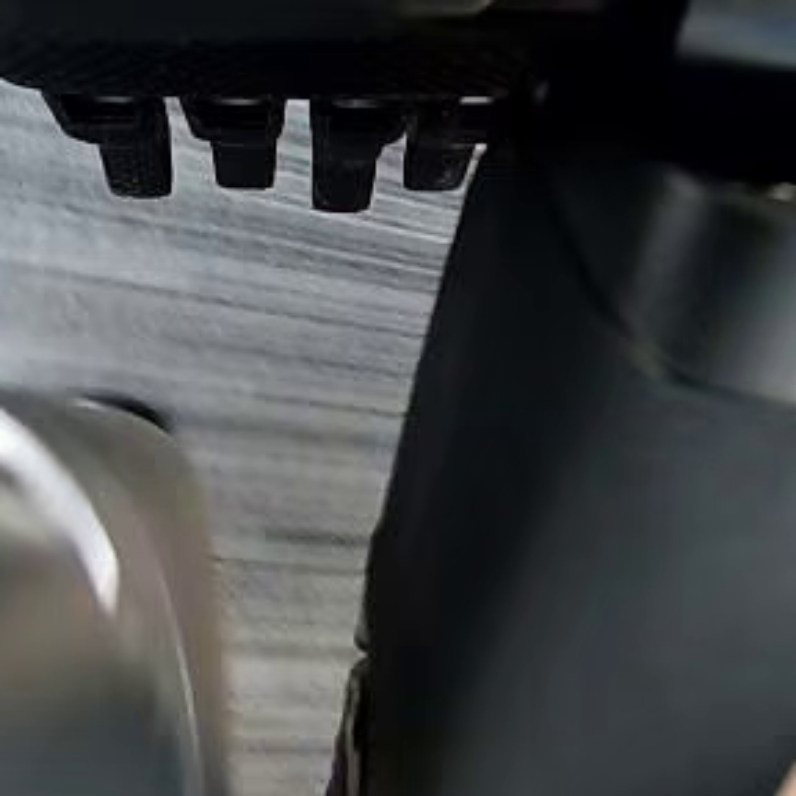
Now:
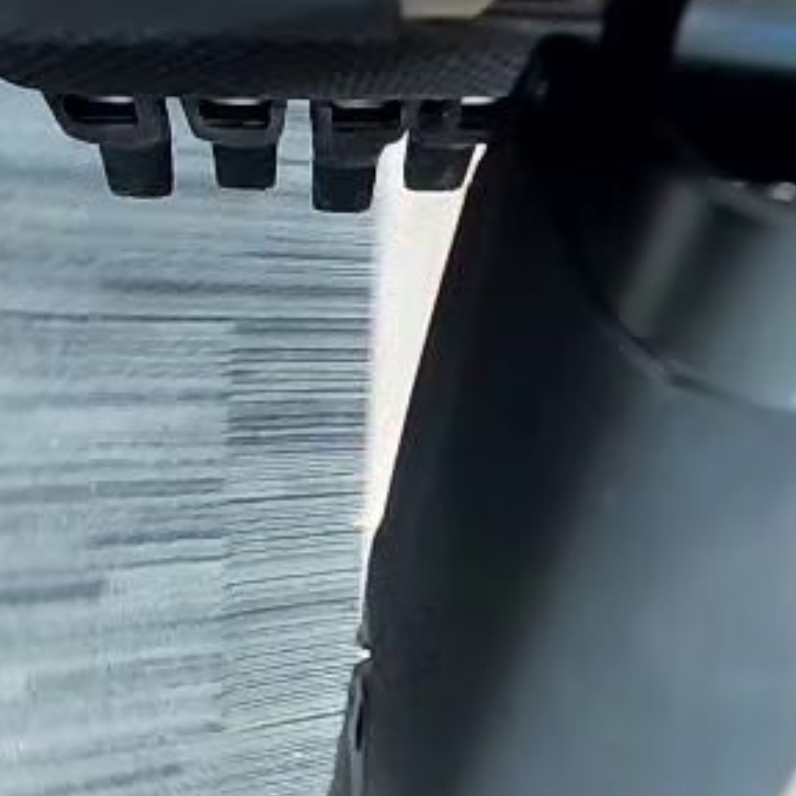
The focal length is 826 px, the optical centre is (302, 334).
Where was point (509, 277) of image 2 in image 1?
on the gripper
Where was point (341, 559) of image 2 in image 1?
out of view
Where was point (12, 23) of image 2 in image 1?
on the gripper
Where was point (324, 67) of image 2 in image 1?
on the gripper
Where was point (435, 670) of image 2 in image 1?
on the gripper
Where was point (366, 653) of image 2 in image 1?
on the gripper
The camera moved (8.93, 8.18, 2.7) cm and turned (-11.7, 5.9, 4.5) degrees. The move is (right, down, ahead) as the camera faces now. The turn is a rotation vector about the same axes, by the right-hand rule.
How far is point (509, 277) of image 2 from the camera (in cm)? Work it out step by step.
Same point in image 1: it moves with the camera, so can't triangulate
Depth by eye ≈ 6.0 cm
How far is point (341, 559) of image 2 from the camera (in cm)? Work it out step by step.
Same point in image 1: out of view, so can't triangulate
Depth by eye ≈ 67.4 cm
